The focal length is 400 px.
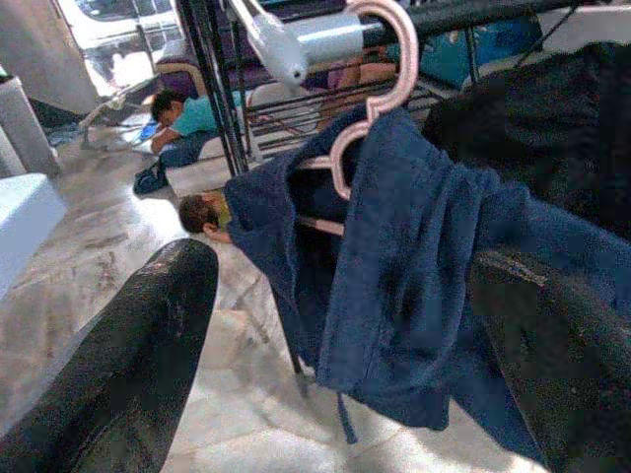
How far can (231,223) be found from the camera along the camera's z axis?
432 mm

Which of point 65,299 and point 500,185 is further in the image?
point 65,299

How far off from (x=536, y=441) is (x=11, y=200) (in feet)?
1.49

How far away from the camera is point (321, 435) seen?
87.2 cm

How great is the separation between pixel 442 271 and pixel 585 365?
0.19 m

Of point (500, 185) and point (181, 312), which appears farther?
point (500, 185)

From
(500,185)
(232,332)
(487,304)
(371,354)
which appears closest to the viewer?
(487,304)

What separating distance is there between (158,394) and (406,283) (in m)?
0.20

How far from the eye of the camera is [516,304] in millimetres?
81

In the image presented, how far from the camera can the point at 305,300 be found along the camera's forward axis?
1.184 ft

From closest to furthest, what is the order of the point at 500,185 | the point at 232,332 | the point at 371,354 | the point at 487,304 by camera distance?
the point at 487,304
the point at 500,185
the point at 371,354
the point at 232,332

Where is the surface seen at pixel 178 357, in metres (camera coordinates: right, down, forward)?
(-0.027, 0.023, 0.076)

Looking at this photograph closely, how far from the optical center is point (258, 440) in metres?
0.88

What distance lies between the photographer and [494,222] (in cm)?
23.5

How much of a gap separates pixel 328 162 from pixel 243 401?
0.82 metres

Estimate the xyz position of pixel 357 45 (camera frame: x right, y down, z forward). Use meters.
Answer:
(0.021, -0.105, 0.221)

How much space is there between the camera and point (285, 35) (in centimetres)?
20.4

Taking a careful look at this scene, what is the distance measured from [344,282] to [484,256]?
18.2cm

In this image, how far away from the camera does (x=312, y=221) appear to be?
1.176 ft

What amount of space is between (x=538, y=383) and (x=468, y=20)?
0.768 feet

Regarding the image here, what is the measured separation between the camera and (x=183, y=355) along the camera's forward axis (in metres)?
0.08

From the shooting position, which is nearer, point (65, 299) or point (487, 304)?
point (487, 304)

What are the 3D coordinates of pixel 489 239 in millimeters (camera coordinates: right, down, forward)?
(101, 3, 238)
